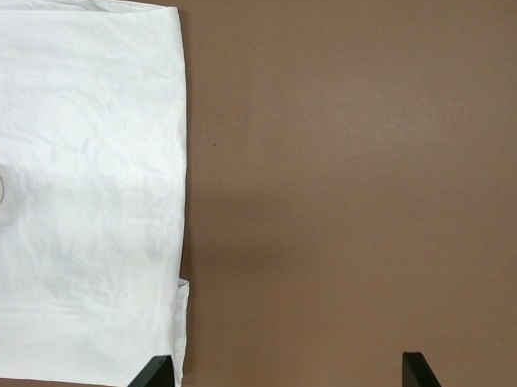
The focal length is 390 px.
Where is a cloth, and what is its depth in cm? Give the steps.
Position in the image: (90, 295)
Edges: (4, 189), (184, 189)
Span in pixels = 184 − 4 = 180 px
Physical span ≈ 27.6 cm
Depth = focal length × physical span ÷ span in pixels = 390 × 27.6 ÷ 180 = 59.8 cm
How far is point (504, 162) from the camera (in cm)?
61.2
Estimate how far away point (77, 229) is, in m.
0.609
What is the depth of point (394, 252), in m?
0.635
